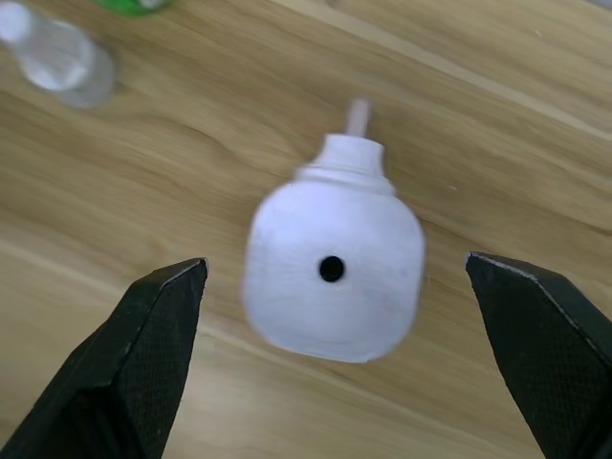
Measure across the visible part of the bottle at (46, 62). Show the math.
Physical size ≈ 2.4 cm
Edge pixels: (34, 83), (69, 25)
Size in pixels = √((69 − 34)² + (83 − 25)²) = 68 px
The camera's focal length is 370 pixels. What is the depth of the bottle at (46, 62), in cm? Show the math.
Distance from the camera = focal length × physical size / size in pixels = 370 × 2.4 / 68 = 13.1 cm
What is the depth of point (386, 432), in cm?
15.6
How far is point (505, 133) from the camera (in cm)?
15.7
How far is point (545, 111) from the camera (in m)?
0.157
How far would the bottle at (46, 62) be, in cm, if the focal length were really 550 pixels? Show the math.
Distance from the camera = focal length × physical size / size in pixels = 550 × 2.4 / 68 = 19.4 cm
